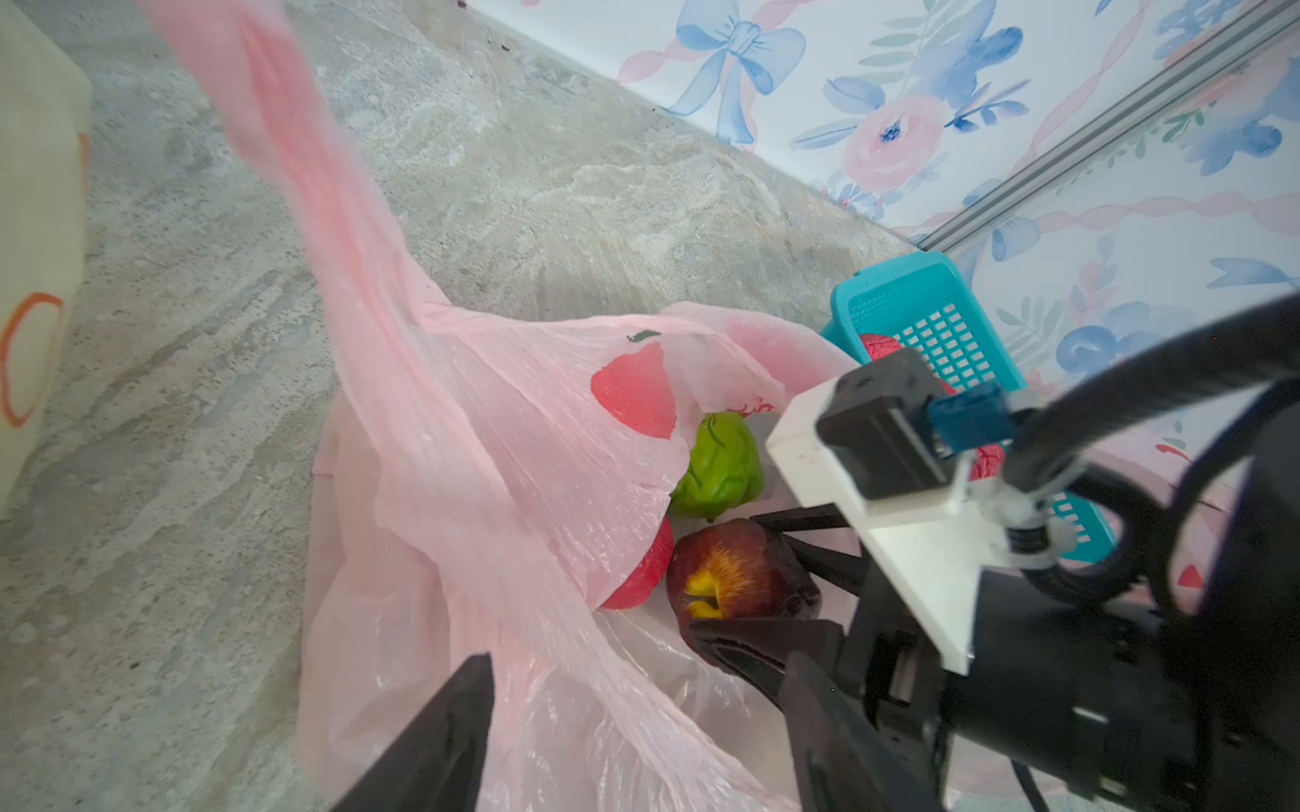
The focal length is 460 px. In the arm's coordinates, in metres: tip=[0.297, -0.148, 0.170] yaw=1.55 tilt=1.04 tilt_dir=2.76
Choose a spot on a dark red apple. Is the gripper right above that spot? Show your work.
Dark red apple: at (738, 577)
Going straight down, the gripper lands at: (474, 665)
Error right in the picture ≈ 0.101 m
Error up in the picture ≈ 0.034 m
Picture right, in the arm's axes = (cos(yaw), sin(yaw)) = (cos(1.55), sin(1.55)) = (0.021, 1.000)
Picture up, in the arm's axes = (-sin(yaw), cos(yaw)) = (-1.000, 0.021)
Move = error right × picture right + error up × picture up = 0.101 × (0.021, 1.000) + 0.034 × (-1.000, 0.021) = (-0.032, 0.102) m
Goal = tip + move = (0.297, -0.148) + (-0.032, 0.102) = (0.265, -0.046) m
Length of the move = √((-0.032)² + 0.102²) = 0.107 m
Lined up (within 0.02 m)? 0.107 ≥ 0.02, so no
